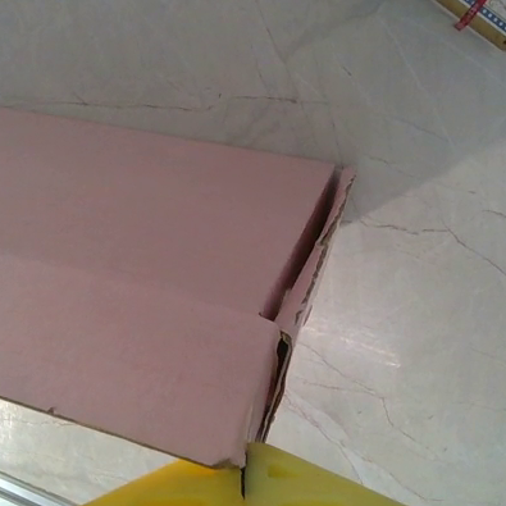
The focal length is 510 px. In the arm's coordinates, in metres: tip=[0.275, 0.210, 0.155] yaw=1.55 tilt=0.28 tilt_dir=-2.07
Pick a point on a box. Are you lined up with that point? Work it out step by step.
Box: at (113, 279)
Going straight down, the gripper lands at: (318, 257)
Offset right in the picture ≈ -0.033 m
Offset up in the picture ≈ 0.029 m, after correcting for the viewing angle (in raw pixels, the point is below the landing spot)
Picture right, in the arm's axes = (cos(yaw), sin(yaw)) = (cos(1.55), sin(1.55)) = (0.021, 1.000)
Picture up, in the arm's axes = (-sin(yaw), cos(yaw)) = (-1.000, 0.021)
Move = offset right × picture right + offset up × picture up = -0.033 × (0.021, 1.000) + 0.029 × (-1.000, 0.021) = (-0.030, -0.032) m
New position = tip + move = (0.275, 0.210) + (-0.030, -0.032) = (0.245, 0.178) m
Length of the move = √((-0.030)² + (-0.032)²) = 0.044 m
Lined up (within 0.02 m)? 0.044 ≥ 0.02, so no
